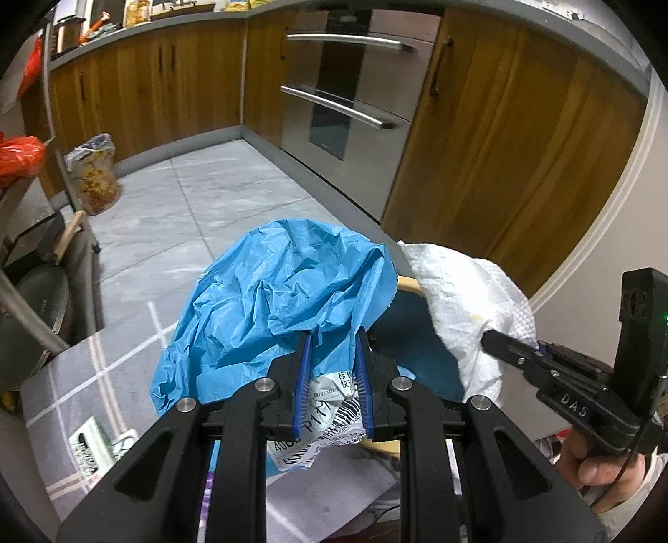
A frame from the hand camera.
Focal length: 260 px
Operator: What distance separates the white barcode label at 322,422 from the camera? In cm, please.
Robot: 9.3 centimeters.
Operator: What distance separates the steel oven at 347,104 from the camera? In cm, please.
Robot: 61.5 centimeters.
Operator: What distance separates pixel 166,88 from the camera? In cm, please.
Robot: 78.8 centimeters.
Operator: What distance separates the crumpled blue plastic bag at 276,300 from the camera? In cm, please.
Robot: 13.8 centimeters.
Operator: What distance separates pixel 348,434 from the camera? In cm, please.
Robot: 9.9 centimeters.
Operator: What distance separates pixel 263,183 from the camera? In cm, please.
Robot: 100.0 centimeters.
